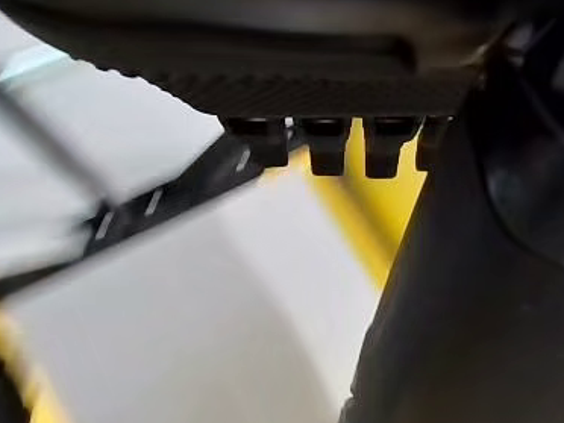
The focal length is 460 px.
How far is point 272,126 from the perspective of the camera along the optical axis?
4.27 inches

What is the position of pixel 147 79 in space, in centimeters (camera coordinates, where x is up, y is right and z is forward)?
(1.8, -1.8, 6.8)

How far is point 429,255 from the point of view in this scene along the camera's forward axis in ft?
0.199

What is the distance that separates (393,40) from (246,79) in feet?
0.080

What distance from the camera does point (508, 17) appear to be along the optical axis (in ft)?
0.141

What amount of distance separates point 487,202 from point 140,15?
0.148 feet

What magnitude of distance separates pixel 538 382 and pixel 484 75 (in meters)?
0.039

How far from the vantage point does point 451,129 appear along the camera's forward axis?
0.057 m

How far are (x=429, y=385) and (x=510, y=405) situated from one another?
0.43 inches

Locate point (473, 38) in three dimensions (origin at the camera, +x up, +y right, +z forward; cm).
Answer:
(1.8, 2.0, 4.6)

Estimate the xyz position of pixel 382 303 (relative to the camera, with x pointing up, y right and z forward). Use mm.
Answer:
(-15, 16, 73)

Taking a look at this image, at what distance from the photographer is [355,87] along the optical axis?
0.066 m

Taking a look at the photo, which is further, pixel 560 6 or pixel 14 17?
pixel 14 17

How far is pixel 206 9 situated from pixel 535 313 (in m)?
0.051

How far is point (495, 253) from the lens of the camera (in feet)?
0.170

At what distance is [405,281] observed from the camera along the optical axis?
67 millimetres

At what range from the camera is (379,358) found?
7.1 cm

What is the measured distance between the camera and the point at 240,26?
0.053m
